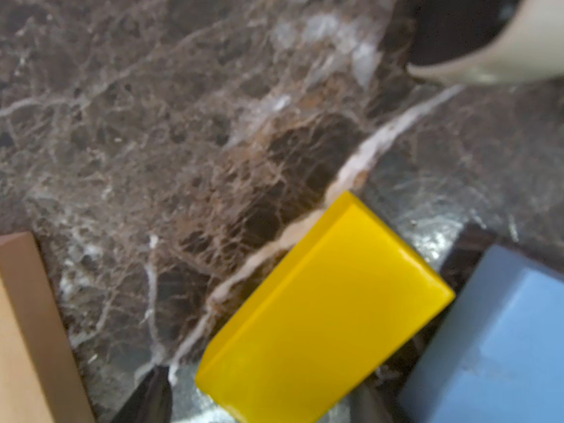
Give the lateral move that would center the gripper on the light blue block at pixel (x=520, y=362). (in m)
0.058m right
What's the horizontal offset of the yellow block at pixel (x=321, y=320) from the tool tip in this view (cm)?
1.4cm right
